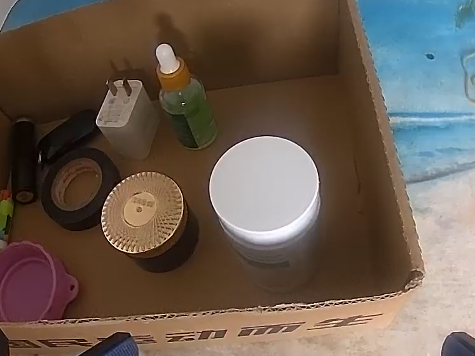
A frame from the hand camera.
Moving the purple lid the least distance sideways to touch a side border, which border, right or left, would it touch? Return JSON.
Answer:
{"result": "left"}
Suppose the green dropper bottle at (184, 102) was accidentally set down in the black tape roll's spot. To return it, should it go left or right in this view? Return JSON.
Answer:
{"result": "right"}
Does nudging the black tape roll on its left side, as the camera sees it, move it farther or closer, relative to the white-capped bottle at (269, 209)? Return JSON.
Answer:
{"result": "closer"}
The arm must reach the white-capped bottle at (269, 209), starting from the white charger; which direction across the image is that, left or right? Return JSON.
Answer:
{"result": "right"}
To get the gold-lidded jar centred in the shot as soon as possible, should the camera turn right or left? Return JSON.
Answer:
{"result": "left"}
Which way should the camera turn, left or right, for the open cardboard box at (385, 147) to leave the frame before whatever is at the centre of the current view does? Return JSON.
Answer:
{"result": "left"}
